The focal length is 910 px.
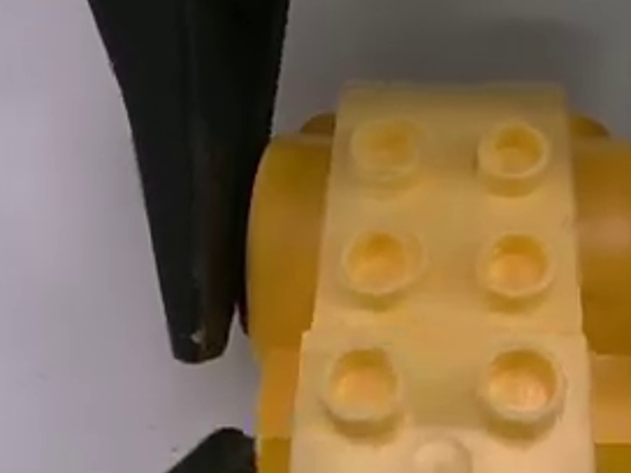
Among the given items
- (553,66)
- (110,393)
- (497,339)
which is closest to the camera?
(497,339)

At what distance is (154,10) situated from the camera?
10.8 cm

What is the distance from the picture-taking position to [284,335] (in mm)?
123

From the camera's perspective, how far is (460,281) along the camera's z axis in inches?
4.29

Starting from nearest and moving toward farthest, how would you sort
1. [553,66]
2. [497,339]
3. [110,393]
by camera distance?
[497,339] → [110,393] → [553,66]

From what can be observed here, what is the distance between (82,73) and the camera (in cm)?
18.5

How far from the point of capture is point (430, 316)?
0.351ft

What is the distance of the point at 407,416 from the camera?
0.100m

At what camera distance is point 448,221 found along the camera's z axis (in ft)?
0.372

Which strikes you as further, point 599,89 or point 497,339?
point 599,89

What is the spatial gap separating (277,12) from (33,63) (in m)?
0.069

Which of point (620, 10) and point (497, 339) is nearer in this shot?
point (497, 339)

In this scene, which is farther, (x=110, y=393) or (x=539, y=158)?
(x=110, y=393)

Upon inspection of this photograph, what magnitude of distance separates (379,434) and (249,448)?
0.014m

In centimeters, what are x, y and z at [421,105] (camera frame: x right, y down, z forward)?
(1.4, -1.8, 12.3)

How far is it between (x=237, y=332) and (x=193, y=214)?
0.041 meters

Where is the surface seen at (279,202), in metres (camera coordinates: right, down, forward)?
(-0.004, -0.005, 0.124)

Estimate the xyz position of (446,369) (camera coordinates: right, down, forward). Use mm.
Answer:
(15, 15, 102)

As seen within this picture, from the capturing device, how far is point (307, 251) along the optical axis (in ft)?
0.398

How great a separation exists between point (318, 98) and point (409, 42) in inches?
0.87

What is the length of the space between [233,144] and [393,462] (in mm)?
48

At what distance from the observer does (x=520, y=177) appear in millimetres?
111
